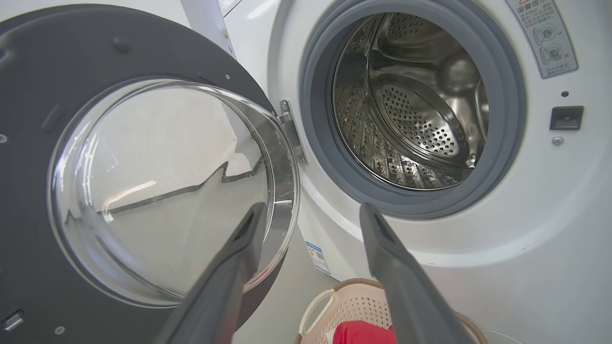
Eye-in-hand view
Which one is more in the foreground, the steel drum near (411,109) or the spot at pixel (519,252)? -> The spot at pixel (519,252).
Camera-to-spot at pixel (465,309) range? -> 0.342 m.
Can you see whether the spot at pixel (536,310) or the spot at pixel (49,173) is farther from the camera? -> The spot at pixel (536,310).
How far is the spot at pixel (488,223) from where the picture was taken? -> 0.281 m.
